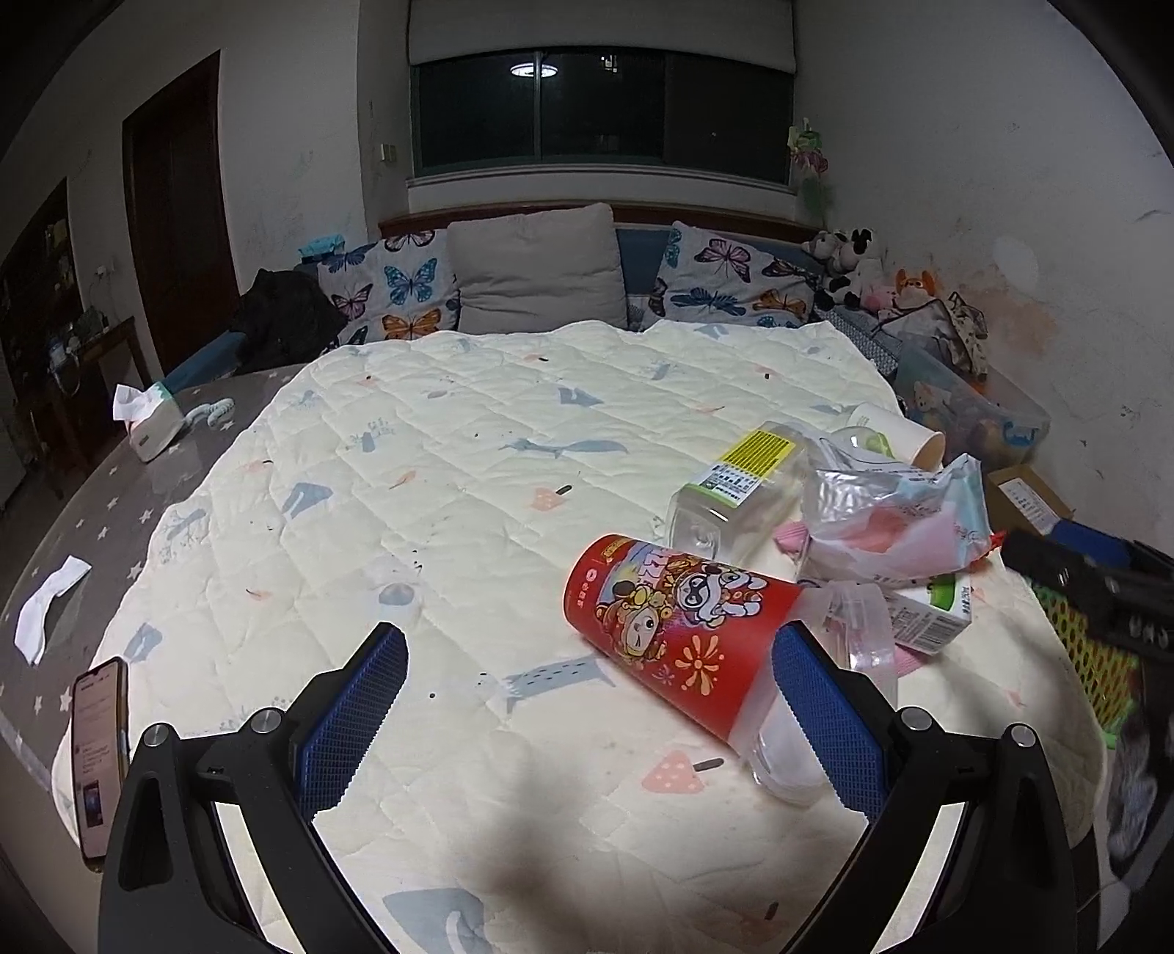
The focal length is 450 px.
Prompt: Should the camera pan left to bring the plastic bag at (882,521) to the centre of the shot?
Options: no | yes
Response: no

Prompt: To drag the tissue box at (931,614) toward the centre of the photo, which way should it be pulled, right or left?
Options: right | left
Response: left

